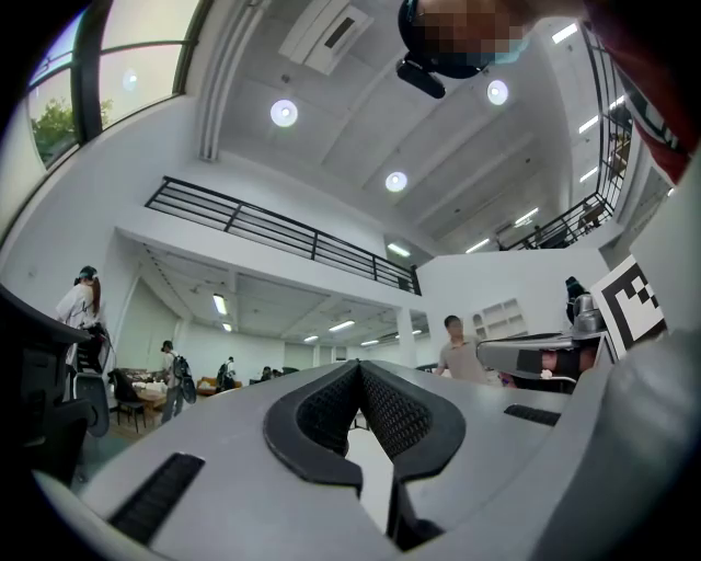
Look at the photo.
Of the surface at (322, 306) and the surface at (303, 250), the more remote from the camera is the surface at (322, 306).
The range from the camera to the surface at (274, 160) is 3.12 m.
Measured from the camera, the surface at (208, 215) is 2.01 m away.
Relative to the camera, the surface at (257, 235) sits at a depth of 2.39 m.
